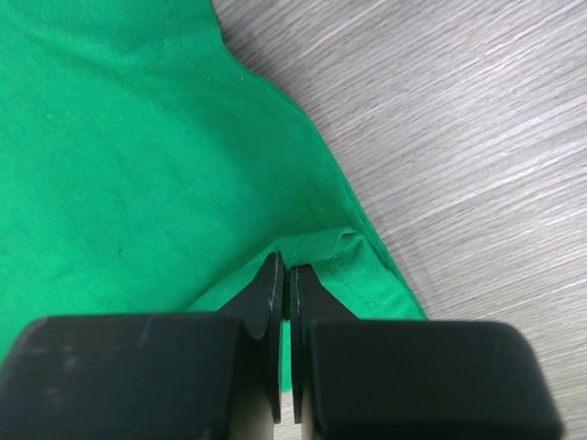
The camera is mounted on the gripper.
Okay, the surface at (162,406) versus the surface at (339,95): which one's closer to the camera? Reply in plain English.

The surface at (162,406) and the surface at (339,95) differ in depth, and the closer of them is the surface at (162,406).

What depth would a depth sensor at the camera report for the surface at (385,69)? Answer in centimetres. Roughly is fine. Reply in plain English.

The camera's distance to the surface at (385,69) comes out to 15 centimetres.

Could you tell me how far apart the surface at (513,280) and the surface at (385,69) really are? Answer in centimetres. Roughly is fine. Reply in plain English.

The surface at (513,280) and the surface at (385,69) sit about 12 centimetres from each other.

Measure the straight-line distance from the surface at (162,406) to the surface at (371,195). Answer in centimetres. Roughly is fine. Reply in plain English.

From the surface at (162,406) to the surface at (371,195) it is 15 centimetres.

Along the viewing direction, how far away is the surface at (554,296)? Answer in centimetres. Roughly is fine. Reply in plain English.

Along the camera's viewing axis, the surface at (554,296) is 18 centimetres out.

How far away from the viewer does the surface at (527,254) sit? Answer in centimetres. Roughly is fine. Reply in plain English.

The surface at (527,254) appears at a camera distance of 17 centimetres.

